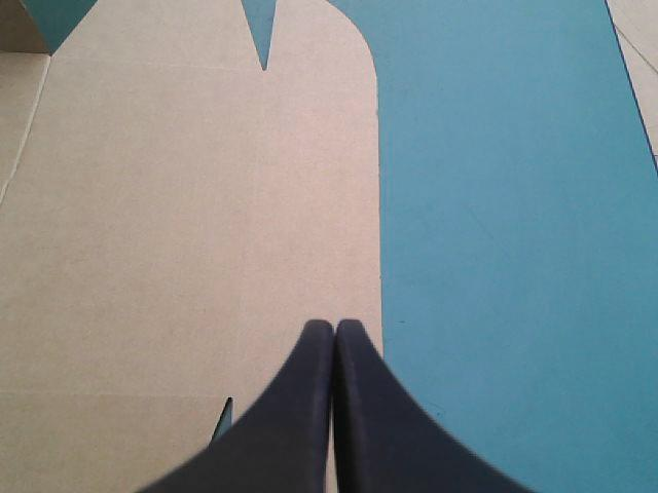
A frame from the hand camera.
### i need the depth for pixel 645,369
(Unit: mm) A rough figure will do.
359

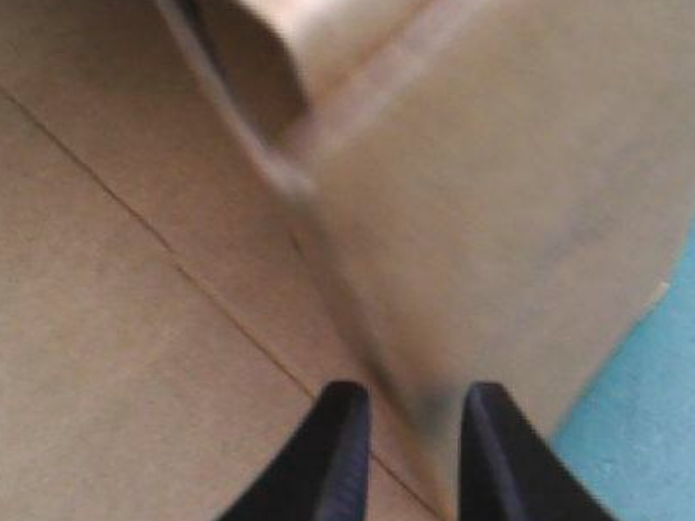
### i need the depth for pixel 190,200
(Unit: mm) A rough figure will do.
288

